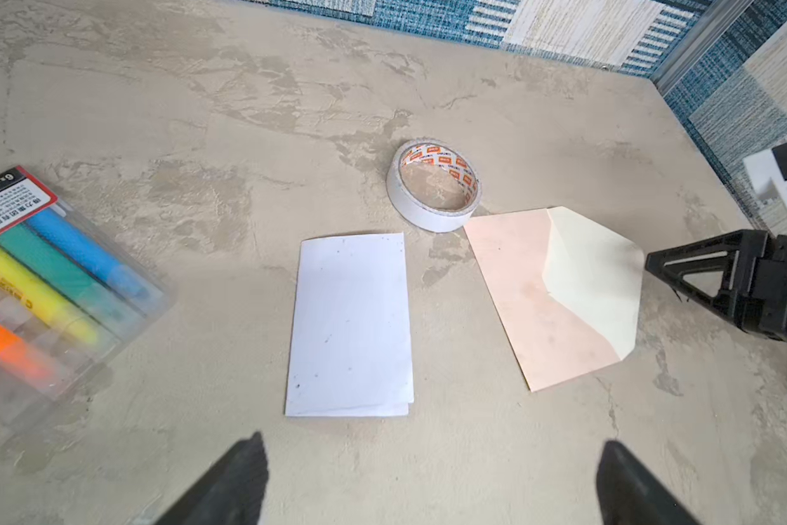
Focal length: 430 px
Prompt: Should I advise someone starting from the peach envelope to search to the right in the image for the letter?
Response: no

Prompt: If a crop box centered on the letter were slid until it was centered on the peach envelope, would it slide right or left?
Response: right

